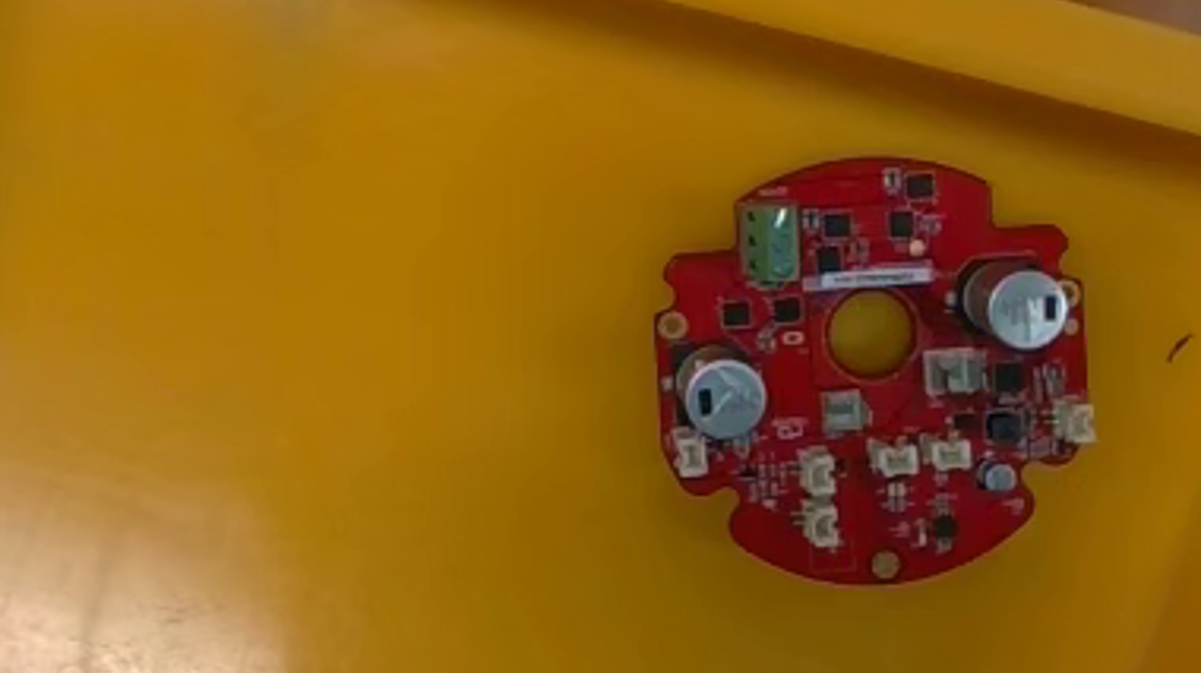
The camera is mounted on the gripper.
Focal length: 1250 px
The spare circuit board at (867, 364) sits 26.6 cm from the camera.
A grasp on the spare circuit board at (867, 364) requires a jaw opening of about 9.1 cm.
